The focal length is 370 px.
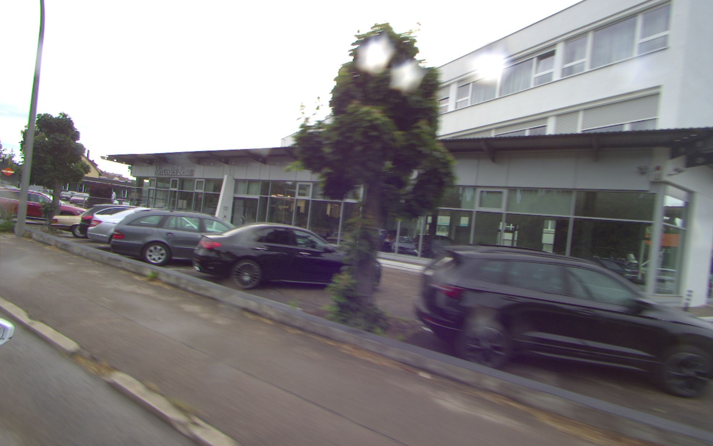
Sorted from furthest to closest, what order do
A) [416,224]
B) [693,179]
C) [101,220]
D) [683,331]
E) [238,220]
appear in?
[238,220] → [693,179] → [101,220] → [416,224] → [683,331]

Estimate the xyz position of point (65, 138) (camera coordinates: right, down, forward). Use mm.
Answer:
(-12627, -3944, 15824)

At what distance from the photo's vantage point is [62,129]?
1578cm

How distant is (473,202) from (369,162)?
1115 centimetres

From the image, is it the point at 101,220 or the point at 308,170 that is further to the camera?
the point at 101,220

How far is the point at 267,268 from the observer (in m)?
8.26

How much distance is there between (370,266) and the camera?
20.8 feet

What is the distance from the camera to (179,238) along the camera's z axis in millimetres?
9866

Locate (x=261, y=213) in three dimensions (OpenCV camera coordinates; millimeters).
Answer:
(-7083, -1351, 26875)

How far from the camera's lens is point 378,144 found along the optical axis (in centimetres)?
527

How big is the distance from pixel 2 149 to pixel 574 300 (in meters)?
35.9

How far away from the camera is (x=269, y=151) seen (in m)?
20.6

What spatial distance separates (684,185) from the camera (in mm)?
12250

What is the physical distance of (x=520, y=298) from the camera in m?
4.82

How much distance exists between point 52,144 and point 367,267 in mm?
16615

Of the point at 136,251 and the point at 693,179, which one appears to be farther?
the point at 693,179

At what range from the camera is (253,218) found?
86.2ft

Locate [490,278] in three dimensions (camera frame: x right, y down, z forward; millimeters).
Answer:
(1805, 601, 5003)

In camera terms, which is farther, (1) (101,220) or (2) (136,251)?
(1) (101,220)

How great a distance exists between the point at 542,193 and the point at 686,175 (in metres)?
4.31

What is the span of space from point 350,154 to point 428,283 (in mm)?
2207

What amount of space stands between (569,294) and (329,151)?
3.90m

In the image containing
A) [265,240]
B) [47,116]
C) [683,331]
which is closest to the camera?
[683,331]
